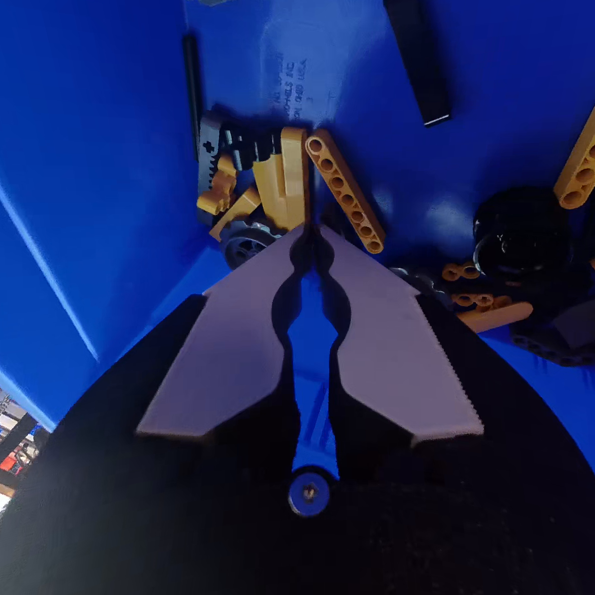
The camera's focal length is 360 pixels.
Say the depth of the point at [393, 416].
68 mm.
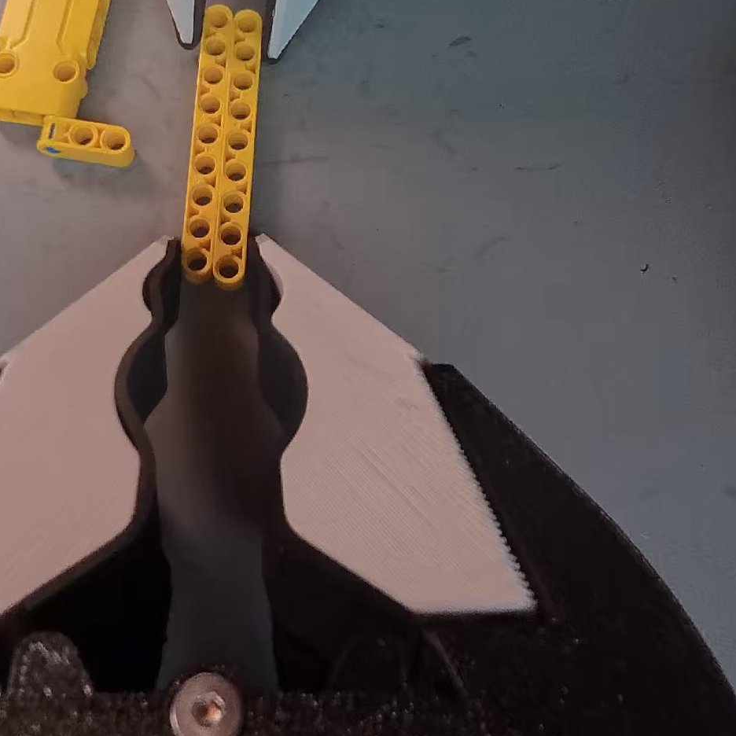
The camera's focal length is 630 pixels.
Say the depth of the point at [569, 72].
172 mm.
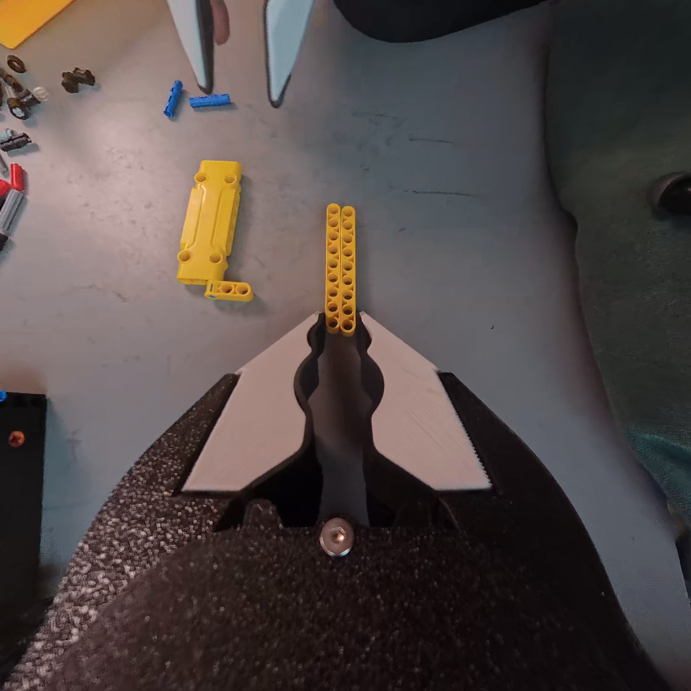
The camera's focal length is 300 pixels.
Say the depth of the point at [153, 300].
157 mm.
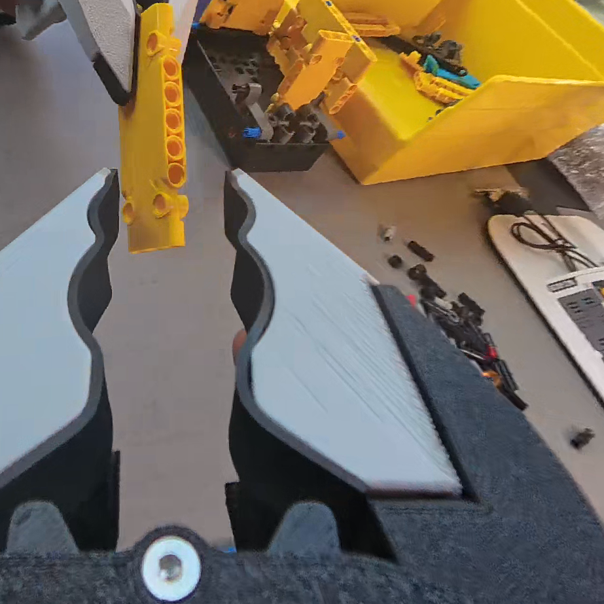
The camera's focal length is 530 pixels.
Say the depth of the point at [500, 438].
79 mm.
